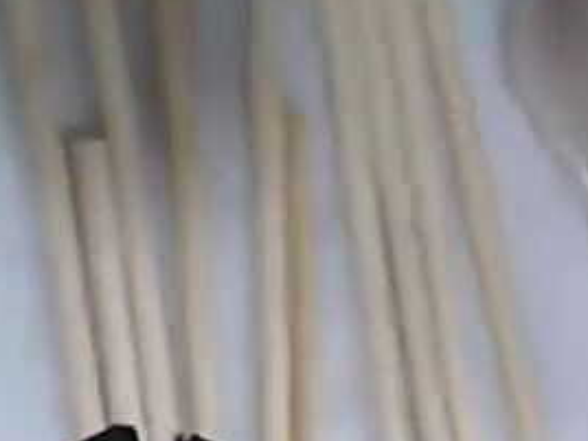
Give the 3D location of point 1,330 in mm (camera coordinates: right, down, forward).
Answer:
(-54, 20, 176)

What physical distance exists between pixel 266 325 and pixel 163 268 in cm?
2.3

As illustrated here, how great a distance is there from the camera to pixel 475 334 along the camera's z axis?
0.20 metres

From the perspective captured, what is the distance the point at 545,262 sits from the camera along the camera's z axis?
0.21 m

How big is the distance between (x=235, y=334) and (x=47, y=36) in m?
0.07

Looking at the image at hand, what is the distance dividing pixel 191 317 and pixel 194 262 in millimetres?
11

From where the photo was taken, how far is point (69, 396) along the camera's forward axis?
0.18 metres

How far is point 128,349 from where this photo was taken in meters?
0.18

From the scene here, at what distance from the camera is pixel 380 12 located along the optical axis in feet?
0.63

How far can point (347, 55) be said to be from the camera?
0.19m

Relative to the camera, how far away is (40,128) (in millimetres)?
175

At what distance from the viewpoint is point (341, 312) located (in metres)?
0.20

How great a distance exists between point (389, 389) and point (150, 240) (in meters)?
0.06

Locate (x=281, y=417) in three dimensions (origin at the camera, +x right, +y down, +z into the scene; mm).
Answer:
(-2, 39, 193)

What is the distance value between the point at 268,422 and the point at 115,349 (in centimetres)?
3.4

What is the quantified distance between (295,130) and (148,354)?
5.1 cm

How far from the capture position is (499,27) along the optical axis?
198 millimetres

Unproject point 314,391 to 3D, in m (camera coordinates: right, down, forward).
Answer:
(0.004, 0.034, 0.195)
